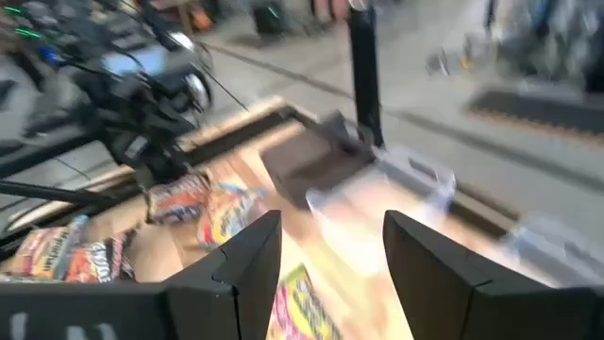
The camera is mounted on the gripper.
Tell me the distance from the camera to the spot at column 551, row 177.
It's about 5.1 feet away.

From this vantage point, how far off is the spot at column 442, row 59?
9.7 feet, roughly.

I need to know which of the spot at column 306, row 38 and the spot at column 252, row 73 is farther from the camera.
The spot at column 306, row 38 is further.

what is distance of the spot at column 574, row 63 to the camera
Close to 7.4 feet.

